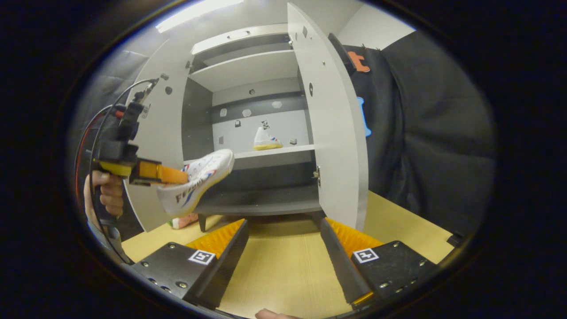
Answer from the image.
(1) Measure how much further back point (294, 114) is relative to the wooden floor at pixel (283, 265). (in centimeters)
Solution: 35.5cm
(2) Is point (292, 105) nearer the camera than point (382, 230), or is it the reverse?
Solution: point (382, 230)
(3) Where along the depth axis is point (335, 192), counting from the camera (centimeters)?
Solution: 22.7cm
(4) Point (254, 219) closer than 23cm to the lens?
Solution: no
